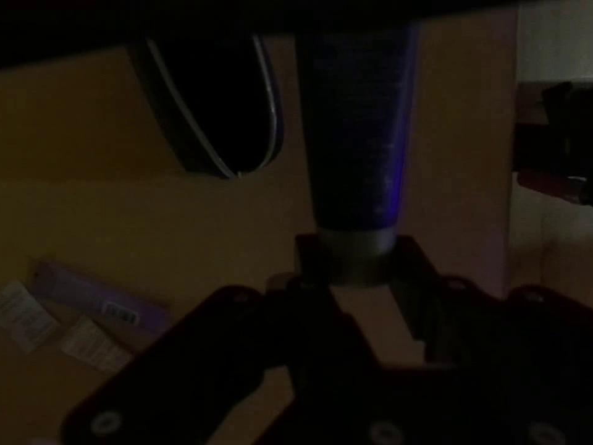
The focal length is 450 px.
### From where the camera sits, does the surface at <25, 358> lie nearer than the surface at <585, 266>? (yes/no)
yes

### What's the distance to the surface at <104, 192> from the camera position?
32.0 cm

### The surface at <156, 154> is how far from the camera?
32.0 cm

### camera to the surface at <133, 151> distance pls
31.8 cm

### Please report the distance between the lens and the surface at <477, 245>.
36.0 cm

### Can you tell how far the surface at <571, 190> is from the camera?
39.5 cm

